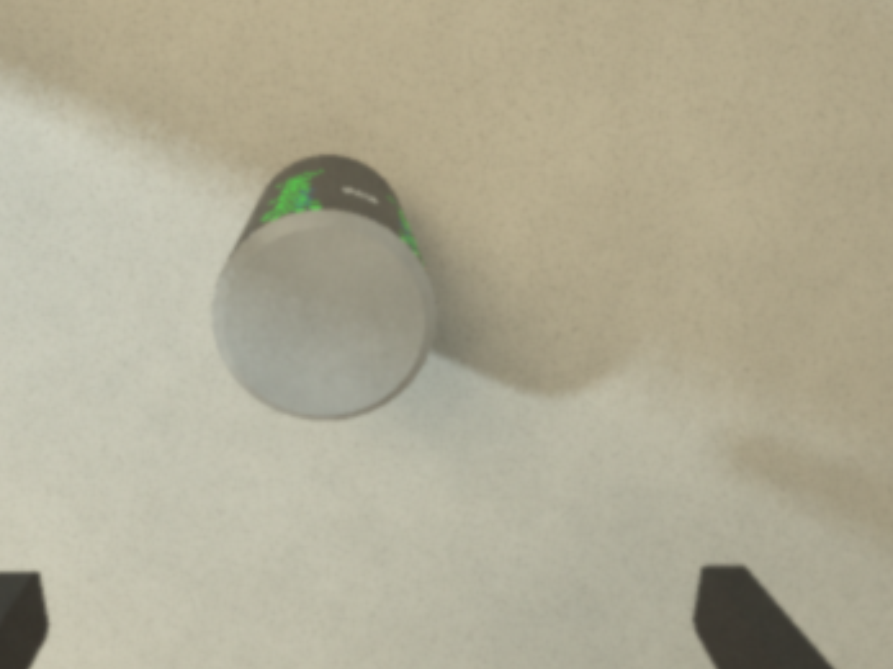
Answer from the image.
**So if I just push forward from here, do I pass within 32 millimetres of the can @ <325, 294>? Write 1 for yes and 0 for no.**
1

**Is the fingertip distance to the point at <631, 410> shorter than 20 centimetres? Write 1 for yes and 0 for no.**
0

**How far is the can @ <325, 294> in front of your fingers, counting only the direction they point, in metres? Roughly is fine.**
about 0.11 metres

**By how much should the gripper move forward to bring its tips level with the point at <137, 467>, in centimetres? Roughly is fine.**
about 23 centimetres

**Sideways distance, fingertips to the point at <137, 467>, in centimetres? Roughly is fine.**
left 11 centimetres

